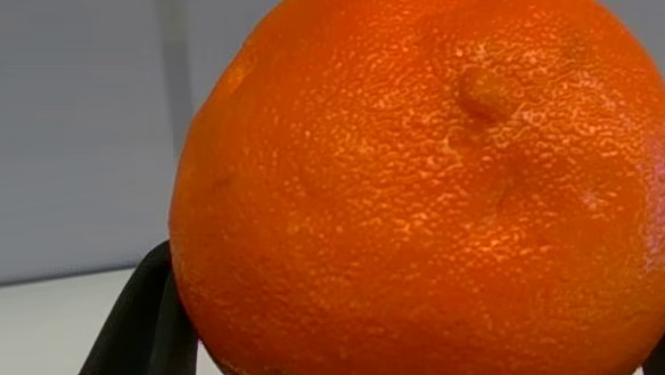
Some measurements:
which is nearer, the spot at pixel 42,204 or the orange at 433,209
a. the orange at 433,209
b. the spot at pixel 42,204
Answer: a. the orange at 433,209
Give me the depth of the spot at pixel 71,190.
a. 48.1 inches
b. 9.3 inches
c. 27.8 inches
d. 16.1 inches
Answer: d. 16.1 inches
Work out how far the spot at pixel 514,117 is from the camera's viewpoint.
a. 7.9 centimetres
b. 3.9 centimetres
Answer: a. 7.9 centimetres
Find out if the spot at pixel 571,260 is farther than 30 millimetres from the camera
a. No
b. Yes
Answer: b. Yes
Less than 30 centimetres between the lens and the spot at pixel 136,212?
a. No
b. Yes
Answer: a. No
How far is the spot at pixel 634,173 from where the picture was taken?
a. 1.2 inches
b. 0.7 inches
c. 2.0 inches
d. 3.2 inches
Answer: d. 3.2 inches
